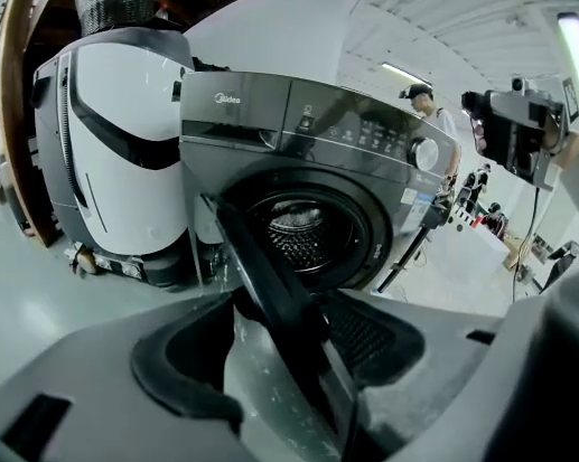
Could you estimate how far pixel (202, 161) is from the camera?
~29 cm
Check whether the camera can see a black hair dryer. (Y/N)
N
farther from camera: pixel (413, 154) or pixel (179, 236)?
pixel (179, 236)
